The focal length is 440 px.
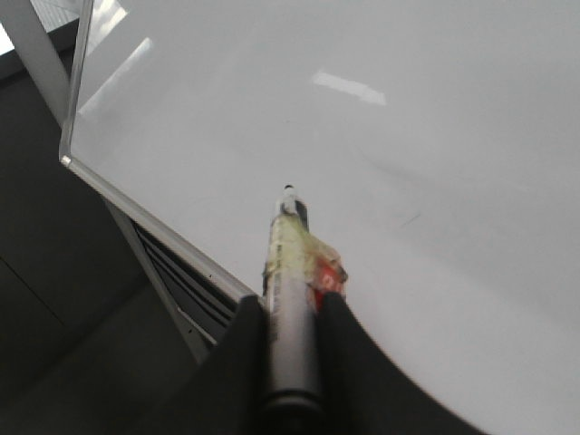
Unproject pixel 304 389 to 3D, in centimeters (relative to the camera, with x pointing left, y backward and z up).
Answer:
(-0.2, -8.4, -3.4)

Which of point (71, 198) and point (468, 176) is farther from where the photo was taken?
point (71, 198)

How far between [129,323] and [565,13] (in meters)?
1.386

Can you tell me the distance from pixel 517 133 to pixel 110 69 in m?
0.428

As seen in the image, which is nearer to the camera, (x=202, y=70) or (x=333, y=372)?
(x=333, y=372)

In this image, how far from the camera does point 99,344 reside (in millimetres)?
1338

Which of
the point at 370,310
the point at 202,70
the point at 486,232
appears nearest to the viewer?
the point at 486,232

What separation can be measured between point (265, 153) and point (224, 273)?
12.3cm

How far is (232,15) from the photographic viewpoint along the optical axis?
37.9 centimetres

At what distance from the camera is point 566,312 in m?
0.249

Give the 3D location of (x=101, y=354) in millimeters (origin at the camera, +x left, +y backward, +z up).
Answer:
(565, -1320, -432)

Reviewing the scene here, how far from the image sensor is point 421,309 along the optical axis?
0.988ft

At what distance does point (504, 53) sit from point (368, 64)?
0.284 feet

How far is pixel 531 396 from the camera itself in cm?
26.4

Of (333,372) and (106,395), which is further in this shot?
(106,395)

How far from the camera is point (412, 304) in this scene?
1.000 feet

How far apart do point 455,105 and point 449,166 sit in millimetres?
37

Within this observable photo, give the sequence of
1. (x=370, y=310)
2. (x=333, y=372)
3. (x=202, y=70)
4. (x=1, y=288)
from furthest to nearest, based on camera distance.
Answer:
(x=1, y=288)
(x=202, y=70)
(x=370, y=310)
(x=333, y=372)

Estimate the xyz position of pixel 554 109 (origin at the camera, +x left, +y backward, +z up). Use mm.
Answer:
(-141, -243, 54)

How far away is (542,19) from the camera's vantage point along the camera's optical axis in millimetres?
242

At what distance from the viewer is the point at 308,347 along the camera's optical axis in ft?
0.315

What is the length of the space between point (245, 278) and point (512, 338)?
220 mm

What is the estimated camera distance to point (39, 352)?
1245mm
